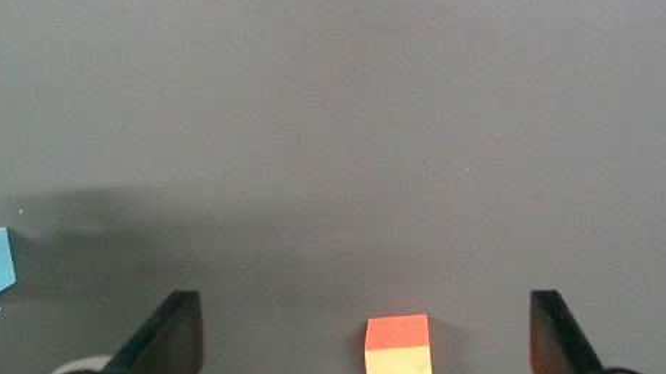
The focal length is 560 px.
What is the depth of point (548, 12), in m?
0.534
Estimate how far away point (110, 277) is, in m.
0.576
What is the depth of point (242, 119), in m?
0.552
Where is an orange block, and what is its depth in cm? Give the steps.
Location: (401, 364)
Opposite edges: (365, 366), (432, 361)
Span in the image = √((432 - 365)² + (366 - 361)²) = 67 px
True span ≈ 6.2 cm
Distance from the camera = focal length · true span / span in the image = 560 · 6.2 / 67 = 51.8 cm
